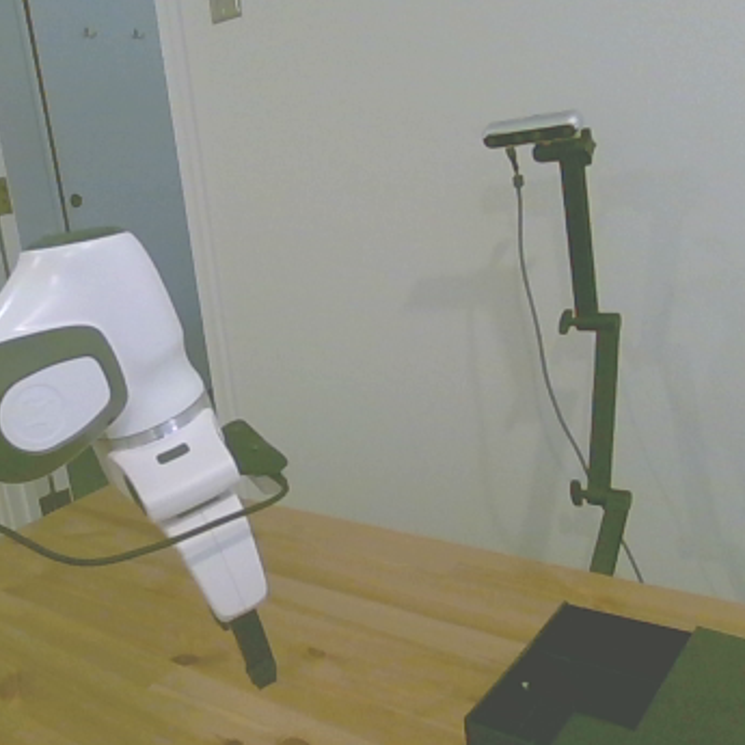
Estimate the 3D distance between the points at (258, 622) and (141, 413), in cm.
17.5
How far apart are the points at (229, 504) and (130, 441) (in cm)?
7.9
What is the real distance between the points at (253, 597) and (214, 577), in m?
0.030
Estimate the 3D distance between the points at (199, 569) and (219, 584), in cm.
1.7
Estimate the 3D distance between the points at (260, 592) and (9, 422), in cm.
19.2
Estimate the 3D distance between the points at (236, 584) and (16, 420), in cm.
17.2
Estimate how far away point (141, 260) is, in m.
0.544
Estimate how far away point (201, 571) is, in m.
0.530
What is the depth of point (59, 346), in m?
0.495
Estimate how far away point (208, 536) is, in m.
0.530
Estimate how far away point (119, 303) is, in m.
0.529
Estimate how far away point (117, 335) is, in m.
0.531
